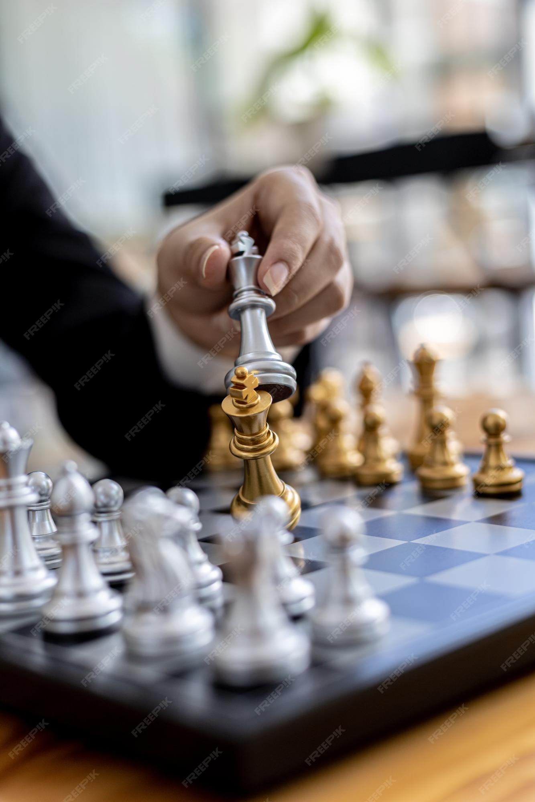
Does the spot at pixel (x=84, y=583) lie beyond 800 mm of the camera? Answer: no
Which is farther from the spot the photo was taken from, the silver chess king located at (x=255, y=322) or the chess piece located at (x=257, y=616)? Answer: silver chess king
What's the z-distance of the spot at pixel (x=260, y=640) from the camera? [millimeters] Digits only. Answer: 365
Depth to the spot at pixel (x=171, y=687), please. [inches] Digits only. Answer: 14.3
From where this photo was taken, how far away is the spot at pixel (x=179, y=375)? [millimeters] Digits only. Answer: 730
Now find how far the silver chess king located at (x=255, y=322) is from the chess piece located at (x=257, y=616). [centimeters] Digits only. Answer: 16.0
